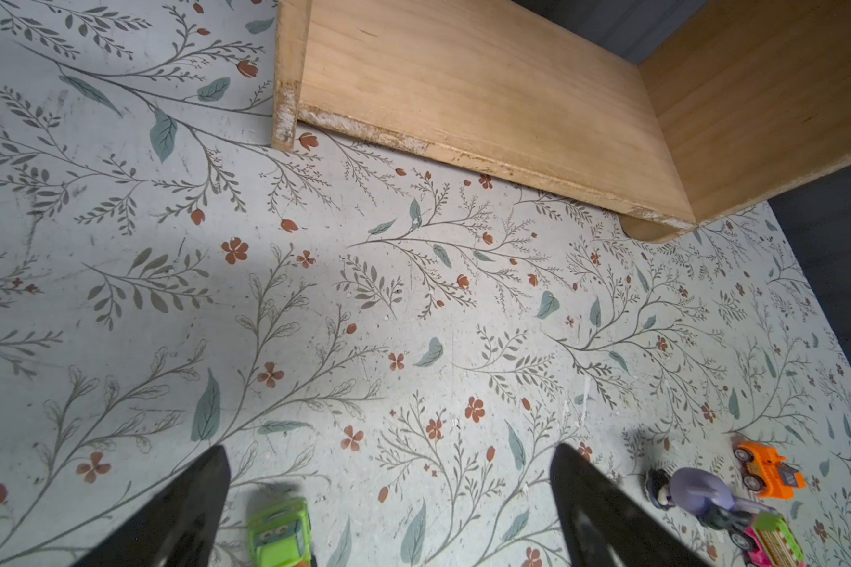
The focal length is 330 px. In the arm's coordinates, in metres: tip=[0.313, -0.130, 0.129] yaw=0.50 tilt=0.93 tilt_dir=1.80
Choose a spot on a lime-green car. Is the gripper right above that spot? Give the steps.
Lime-green car: pixel (278, 527)
Where the gripper would land: (320, 449)
Gap right in the image ≈ -0.021 m
Gap up in the image ≈ -0.031 m
Image right, in the arm's axes = (cos(yaw), sin(yaw)) = (cos(0.50), sin(0.50)) = (0.878, 0.479)
Image up, in the arm's axes = (-sin(yaw), cos(yaw)) = (-0.479, 0.878)
Move = gap right * image right + gap up * image up = -0.021 * (0.878, 0.479) + (-0.031) * (-0.479, 0.878) = (-0.004, -0.037) m
Goal = tip + move = (0.313, -0.130) + (-0.004, -0.037) = (0.309, -0.167) m
Length of the move = sqrt((-0.004)^2 + (-0.037)^2) = 0.037 m
Lined up (within 0.02 m)? 0.037 >= 0.02, so no
